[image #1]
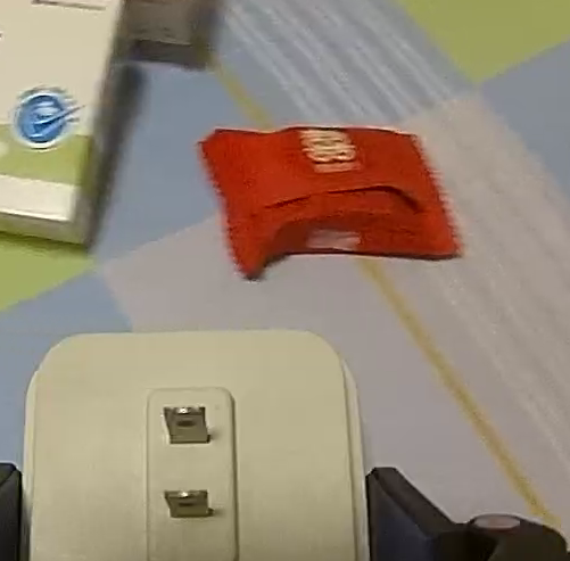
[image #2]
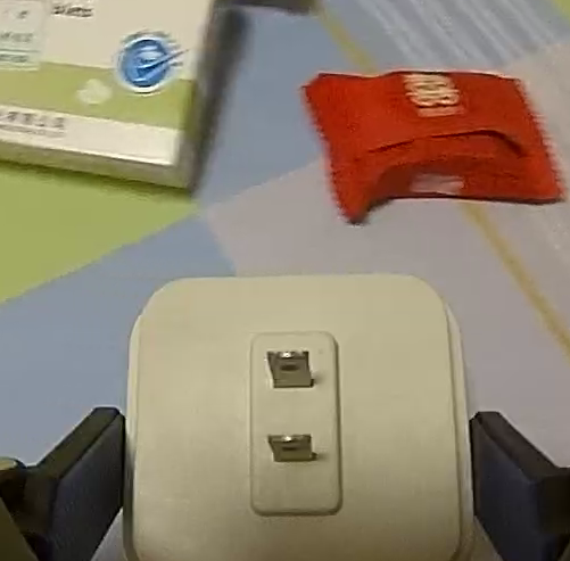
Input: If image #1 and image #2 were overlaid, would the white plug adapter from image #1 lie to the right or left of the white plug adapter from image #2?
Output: Left.
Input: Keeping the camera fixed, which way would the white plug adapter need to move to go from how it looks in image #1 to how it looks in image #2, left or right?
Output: Right.
